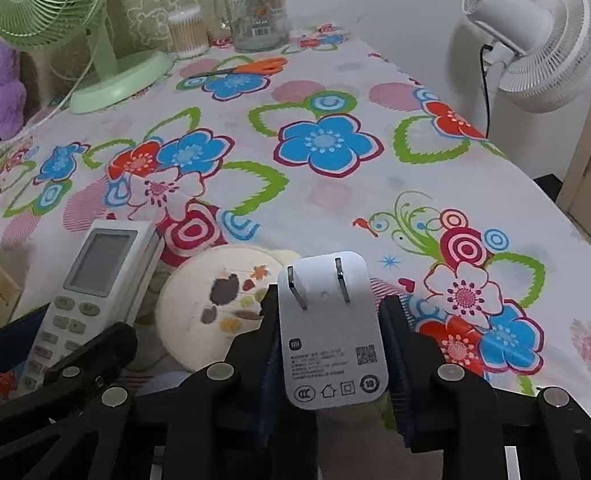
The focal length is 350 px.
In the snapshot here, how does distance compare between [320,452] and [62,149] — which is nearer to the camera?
[320,452]

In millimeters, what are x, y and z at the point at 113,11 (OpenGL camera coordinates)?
(-319, 369, -441)

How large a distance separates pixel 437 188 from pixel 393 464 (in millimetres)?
164

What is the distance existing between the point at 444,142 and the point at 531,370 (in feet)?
0.59

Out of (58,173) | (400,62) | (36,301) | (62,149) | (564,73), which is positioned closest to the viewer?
(36,301)

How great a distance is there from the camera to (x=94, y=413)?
6.4cm

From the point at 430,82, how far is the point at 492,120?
265 millimetres

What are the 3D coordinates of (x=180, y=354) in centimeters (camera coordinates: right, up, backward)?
(-5.5, -5.4, -15.4)

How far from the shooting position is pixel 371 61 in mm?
365

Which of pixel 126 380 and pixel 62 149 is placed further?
pixel 62 149

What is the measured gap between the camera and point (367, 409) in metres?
0.13

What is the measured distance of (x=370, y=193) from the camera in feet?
0.71

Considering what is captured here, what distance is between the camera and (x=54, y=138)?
1.209 feet

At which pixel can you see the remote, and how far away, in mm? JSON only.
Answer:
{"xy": [100, 282], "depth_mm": 148}

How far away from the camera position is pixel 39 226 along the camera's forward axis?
0.25m

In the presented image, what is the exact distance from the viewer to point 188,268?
18.5cm

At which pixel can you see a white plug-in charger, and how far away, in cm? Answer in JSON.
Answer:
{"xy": [332, 334], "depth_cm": 9.4}

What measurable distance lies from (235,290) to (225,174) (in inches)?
4.24

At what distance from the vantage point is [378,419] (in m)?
0.13
